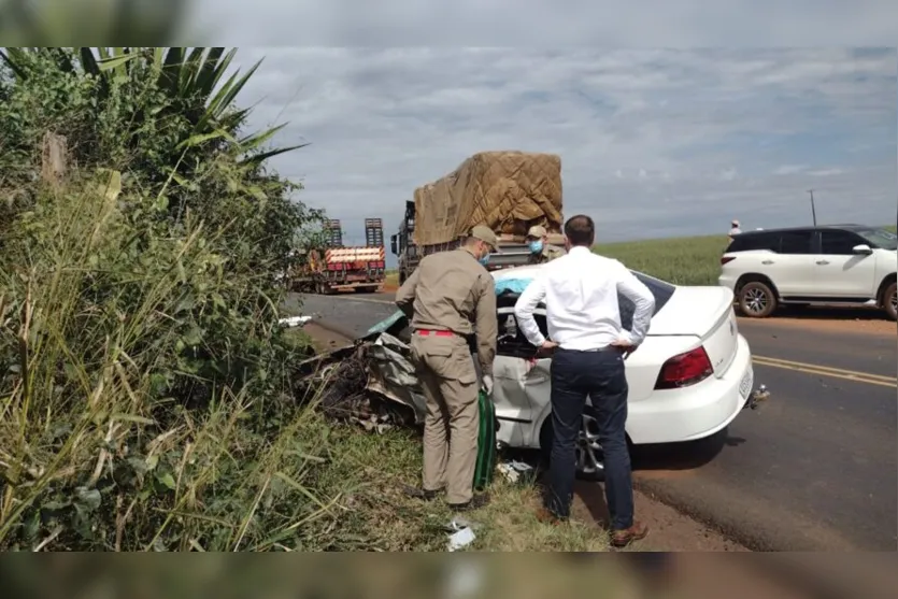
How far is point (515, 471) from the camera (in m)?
5.004
